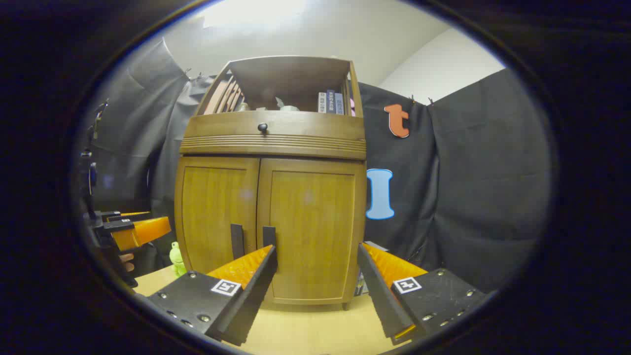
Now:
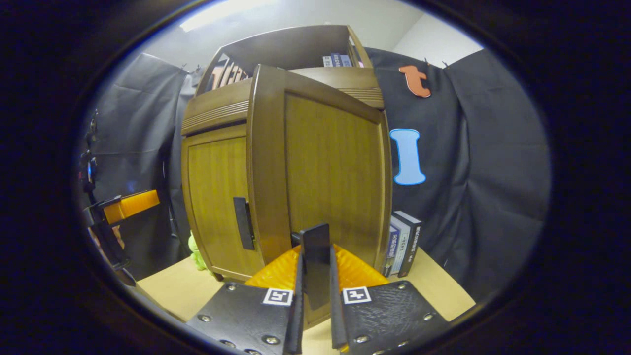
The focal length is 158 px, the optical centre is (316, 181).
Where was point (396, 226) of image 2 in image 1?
hidden
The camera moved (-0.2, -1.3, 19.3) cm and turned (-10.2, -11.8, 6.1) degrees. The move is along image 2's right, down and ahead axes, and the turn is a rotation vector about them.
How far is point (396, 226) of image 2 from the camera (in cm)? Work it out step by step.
Match in image 1: hidden, so can't triangulate
Depth by eye ≈ 44.3 cm
